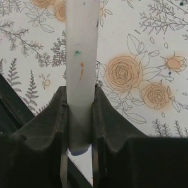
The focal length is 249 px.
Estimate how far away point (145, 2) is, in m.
0.28
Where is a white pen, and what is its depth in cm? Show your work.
Pixel: (82, 32)
Endpoints: (65, 38), (97, 38)
Span in pixels = 97 − 65 = 32 px
Actual span ≈ 1.3 cm
Depth = focal length × actual span / span in pixels = 249 × 1.3 / 32 = 10.1 cm
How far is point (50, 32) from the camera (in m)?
0.31
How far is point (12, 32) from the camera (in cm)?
32.5
